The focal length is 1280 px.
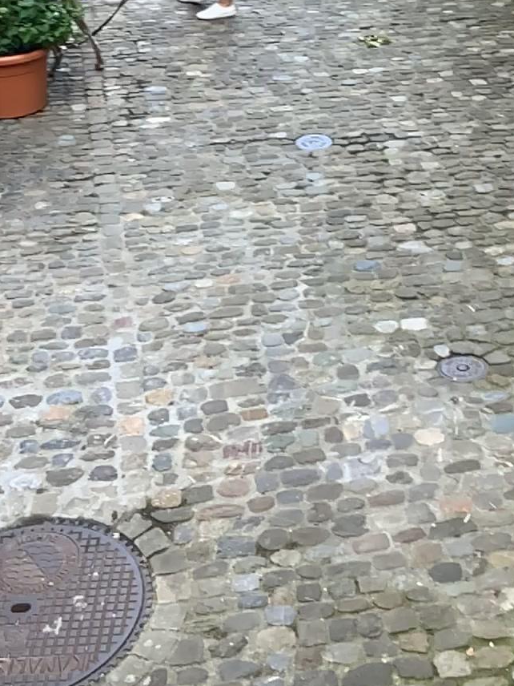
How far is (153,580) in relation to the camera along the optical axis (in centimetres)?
385

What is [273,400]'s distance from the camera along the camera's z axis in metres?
4.52

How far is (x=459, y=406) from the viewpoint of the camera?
4.41m

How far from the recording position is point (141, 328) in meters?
4.97

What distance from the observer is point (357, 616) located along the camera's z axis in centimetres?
366

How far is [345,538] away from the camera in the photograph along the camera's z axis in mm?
3918

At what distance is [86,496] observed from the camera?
418cm

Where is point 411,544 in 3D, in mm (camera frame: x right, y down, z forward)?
(461, 592, 3876)

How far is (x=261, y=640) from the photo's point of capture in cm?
362

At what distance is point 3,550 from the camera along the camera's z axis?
13.2 feet
